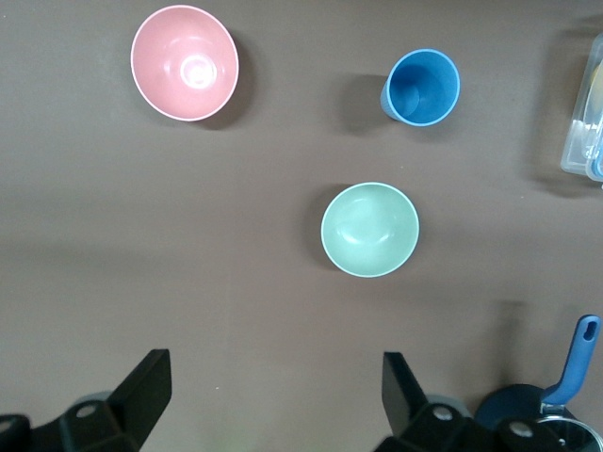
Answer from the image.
### What is the true 3D distance from the spot at pixel [545, 193] to the spot at pixel [275, 131]?
41.3 centimeters.

### Give me the range from the camera to the spot at pixel [507, 393].
60.2 centimeters.

### Kindly provide the distance between the spot at pixel [251, 406] and the spot at pixel [157, 174].
41.9 centimeters.

### Find the depth of the spot at pixel [157, 174].
53.8 centimeters.

### how far away is the spot at pixel [271, 342] from the spot at pixel [28, 141]
47.6 centimeters.

